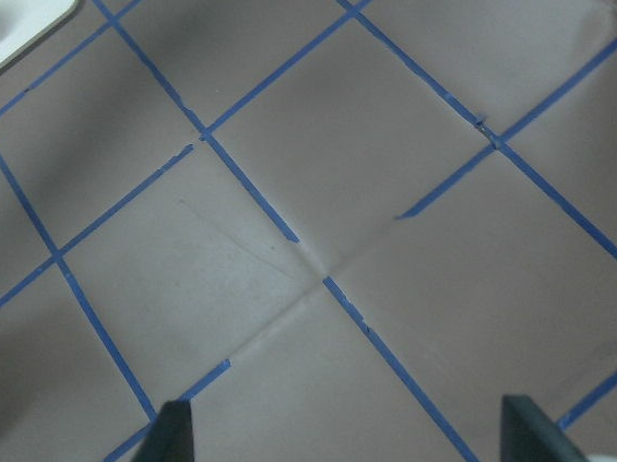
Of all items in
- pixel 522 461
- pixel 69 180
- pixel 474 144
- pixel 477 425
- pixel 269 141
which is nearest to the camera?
pixel 522 461

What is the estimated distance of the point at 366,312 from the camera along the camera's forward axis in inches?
20.94

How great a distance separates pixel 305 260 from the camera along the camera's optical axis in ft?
1.84

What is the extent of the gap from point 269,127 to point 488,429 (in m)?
0.40

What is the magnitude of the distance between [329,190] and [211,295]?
178 mm

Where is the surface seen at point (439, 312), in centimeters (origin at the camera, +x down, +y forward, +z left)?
(8.3, 51.7, -13.3)

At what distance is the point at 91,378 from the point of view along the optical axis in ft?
1.88

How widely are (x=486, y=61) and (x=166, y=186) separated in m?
0.40

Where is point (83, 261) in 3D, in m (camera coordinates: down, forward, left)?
(0.037, 0.615, 0.273)

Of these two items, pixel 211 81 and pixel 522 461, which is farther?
pixel 211 81

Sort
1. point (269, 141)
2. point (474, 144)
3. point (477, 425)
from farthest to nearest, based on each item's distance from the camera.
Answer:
point (269, 141), point (474, 144), point (477, 425)

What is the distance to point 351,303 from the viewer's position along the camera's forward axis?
53.8 centimetres

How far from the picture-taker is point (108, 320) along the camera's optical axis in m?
0.59

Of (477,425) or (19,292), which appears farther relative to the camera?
(19,292)

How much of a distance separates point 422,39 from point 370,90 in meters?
0.09

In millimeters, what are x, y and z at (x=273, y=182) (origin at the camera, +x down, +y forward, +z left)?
(-56, 592, 41)

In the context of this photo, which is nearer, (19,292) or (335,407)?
(335,407)

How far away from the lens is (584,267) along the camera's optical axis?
50.1cm

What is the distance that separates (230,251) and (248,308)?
0.07 m

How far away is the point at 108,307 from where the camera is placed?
592 mm

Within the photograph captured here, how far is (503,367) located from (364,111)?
0.31m

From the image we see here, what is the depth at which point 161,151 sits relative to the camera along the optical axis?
634 mm

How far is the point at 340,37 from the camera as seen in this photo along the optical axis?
624mm
